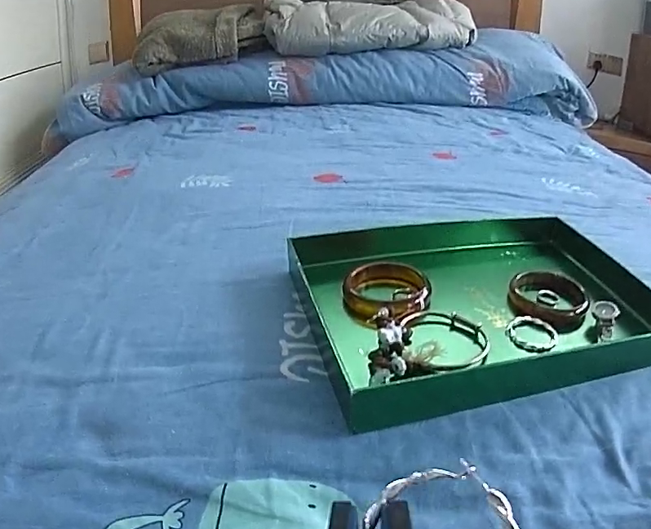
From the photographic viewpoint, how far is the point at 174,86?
1.281m

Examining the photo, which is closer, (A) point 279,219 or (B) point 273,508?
(B) point 273,508

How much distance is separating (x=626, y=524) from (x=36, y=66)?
1.952 metres

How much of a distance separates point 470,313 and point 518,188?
1.285 ft

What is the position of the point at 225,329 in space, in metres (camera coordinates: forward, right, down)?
(0.392, -0.080, 0.050)

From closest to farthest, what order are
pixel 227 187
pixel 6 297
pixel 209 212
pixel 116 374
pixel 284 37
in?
pixel 116 374 < pixel 6 297 < pixel 209 212 < pixel 227 187 < pixel 284 37

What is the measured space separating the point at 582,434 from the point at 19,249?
2.253 feet

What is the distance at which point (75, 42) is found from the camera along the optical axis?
169.1cm

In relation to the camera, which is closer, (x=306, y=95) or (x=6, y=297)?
(x=6, y=297)

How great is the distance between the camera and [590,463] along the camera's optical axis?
25.9cm

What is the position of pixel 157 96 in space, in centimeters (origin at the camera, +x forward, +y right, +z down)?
(127.6, -45.9, -47.8)

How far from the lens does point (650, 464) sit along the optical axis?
0.251 meters

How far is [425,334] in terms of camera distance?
1.238ft

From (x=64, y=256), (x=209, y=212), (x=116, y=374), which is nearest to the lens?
(x=116, y=374)

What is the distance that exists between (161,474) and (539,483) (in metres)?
0.226

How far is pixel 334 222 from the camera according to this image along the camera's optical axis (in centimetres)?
57.3

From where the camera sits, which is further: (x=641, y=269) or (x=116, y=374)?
(x=641, y=269)

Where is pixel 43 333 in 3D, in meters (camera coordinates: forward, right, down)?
(0.411, -0.262, 0.049)

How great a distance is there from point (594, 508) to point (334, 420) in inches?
6.66

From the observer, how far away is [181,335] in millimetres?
389

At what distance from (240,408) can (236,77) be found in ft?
3.790

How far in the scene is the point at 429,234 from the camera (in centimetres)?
49.5

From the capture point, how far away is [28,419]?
315mm
